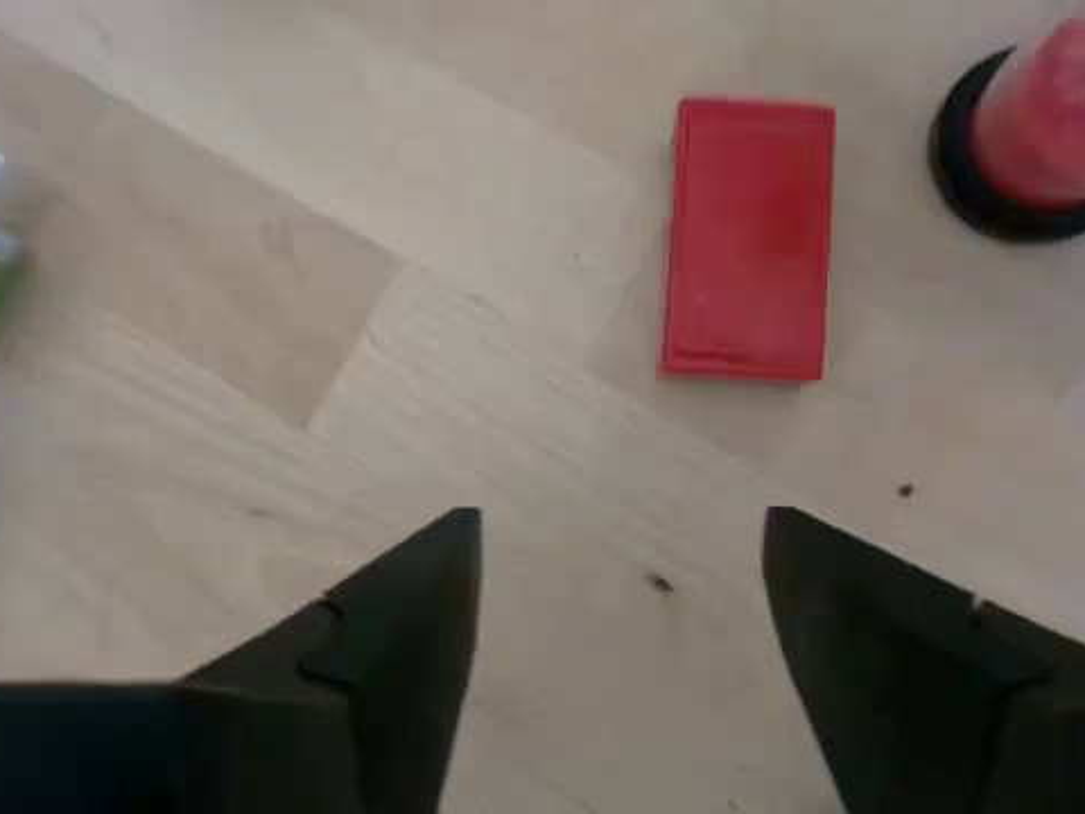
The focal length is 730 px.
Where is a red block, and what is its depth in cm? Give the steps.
Position in the image: (756, 148)
Opposite edges: (741, 375), (757, 104)
Apparent size = sqrt((757 - 741)^2 + (375 - 104)^2) = 271 px
Actual size: about 6.1 cm
Depth = focal length * actual size / apparent size = 730 * 6.1 / 271 = 16.4 cm
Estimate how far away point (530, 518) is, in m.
0.174
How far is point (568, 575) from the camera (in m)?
0.173
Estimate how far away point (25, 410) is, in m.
0.184
